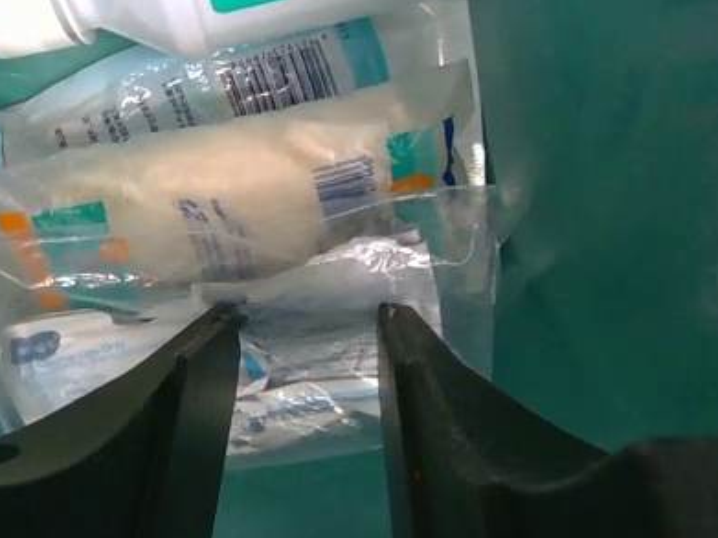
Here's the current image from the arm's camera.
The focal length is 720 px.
Operator: How far into the scene is pixel 340,156, counting from the camera (cm)?
Robot: about 13.7cm
Operator: Estimate how far from the lens pixel 281,415 is. Answer in cm.
Robot: about 16.3cm
Operator: What depth does the camera see pixel 186,507 at (cm)?
Robot: about 10.1cm
